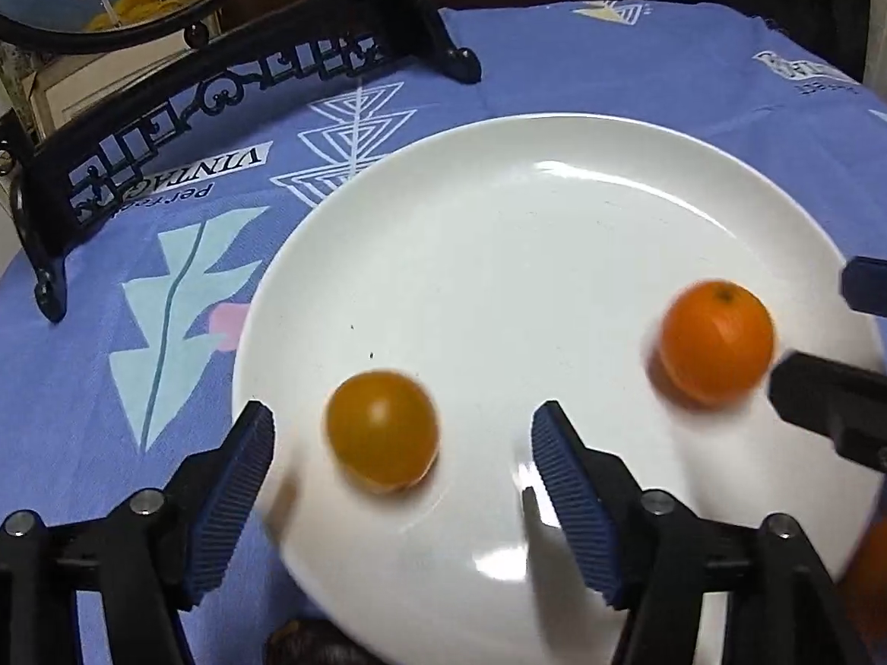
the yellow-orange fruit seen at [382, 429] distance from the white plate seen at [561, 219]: 14.2 cm
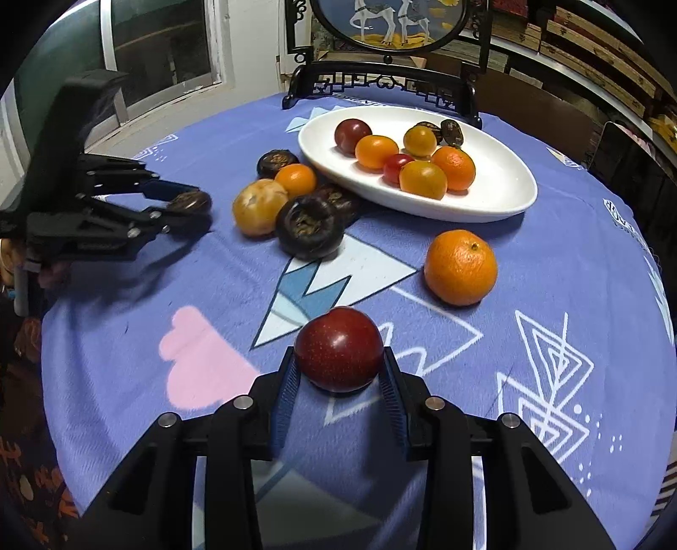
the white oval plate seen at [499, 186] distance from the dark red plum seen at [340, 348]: 24.8 cm
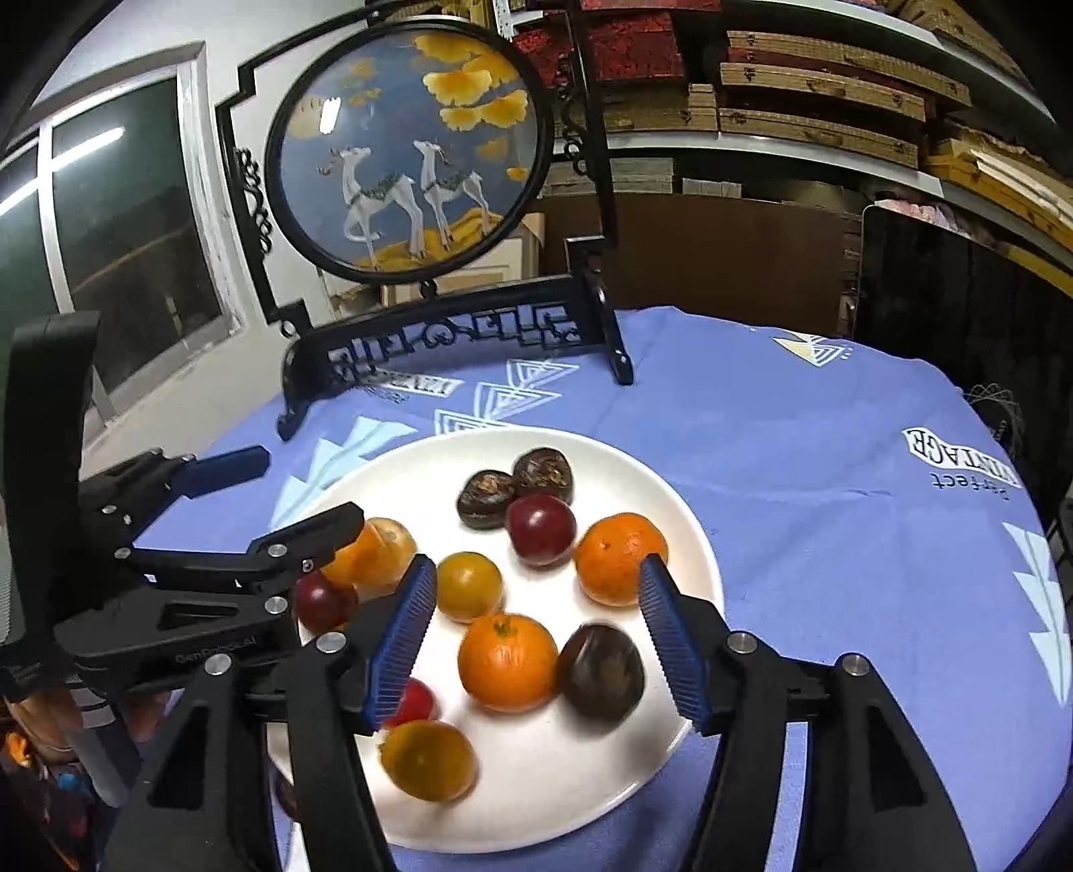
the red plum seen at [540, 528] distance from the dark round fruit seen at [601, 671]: 8.2 cm
